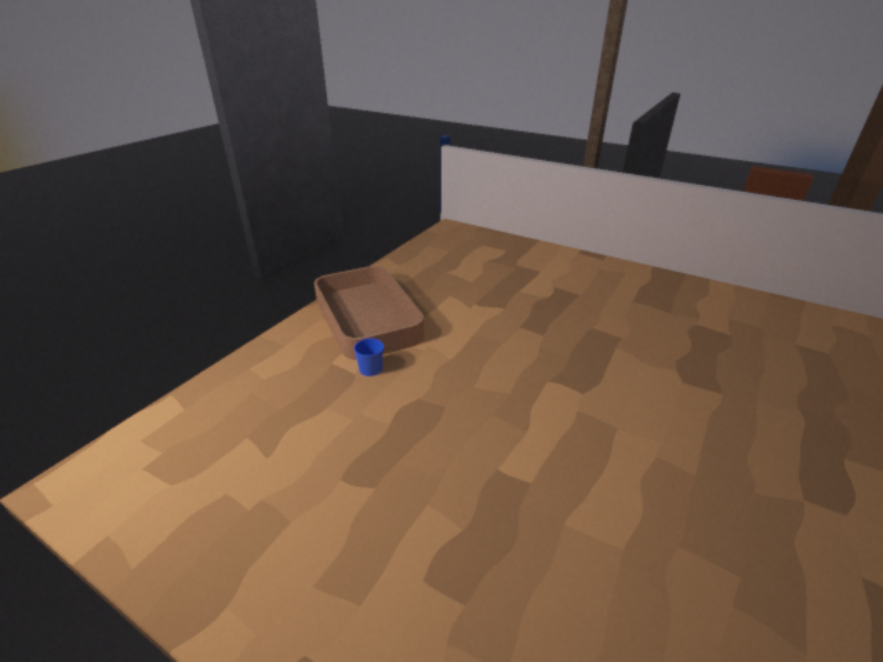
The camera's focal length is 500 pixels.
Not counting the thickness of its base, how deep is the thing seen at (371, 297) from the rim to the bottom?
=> 3.9cm
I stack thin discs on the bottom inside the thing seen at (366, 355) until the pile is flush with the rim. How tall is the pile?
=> 4.2cm
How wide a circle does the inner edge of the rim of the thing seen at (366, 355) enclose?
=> 4.5cm
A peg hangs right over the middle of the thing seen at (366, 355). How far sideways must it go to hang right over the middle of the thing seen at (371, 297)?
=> 16.1cm
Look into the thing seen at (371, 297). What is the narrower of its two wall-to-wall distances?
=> 14.3cm
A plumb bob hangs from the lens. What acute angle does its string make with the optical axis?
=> 56°
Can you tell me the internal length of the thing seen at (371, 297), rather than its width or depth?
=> 24.0cm
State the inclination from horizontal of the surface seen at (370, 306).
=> 0°
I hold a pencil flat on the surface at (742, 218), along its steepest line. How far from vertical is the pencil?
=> 0°
